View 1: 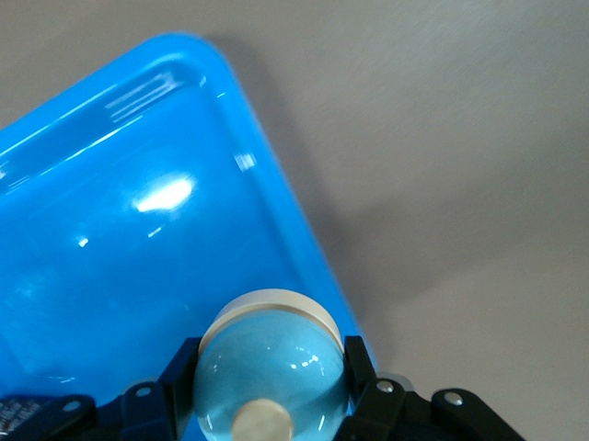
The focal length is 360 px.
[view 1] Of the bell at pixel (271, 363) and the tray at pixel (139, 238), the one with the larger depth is the tray.
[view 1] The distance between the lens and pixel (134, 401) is 106 mm.
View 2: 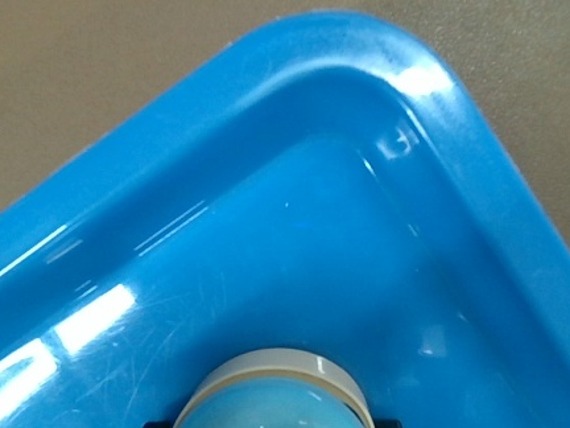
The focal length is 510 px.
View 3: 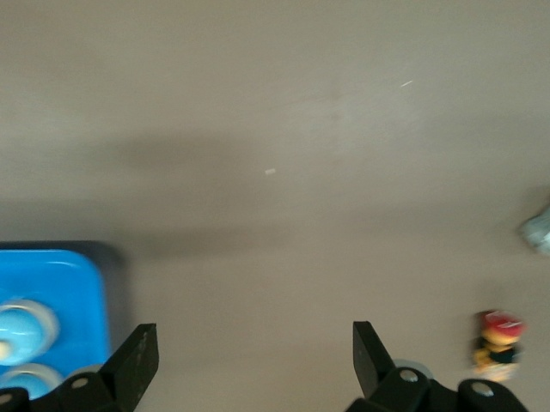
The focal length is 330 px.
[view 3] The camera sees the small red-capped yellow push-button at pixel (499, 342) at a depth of 380 mm.
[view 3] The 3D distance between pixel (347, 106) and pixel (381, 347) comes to 269 mm.
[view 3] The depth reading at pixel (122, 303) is 364 mm.
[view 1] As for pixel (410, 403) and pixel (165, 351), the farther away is pixel (165, 351).
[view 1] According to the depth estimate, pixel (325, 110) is 226 mm from the camera.
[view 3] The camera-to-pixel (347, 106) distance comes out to 340 mm.
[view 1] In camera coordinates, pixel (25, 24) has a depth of 232 mm.
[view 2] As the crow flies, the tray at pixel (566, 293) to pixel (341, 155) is 68 mm.
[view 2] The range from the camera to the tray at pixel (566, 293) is 116 mm.
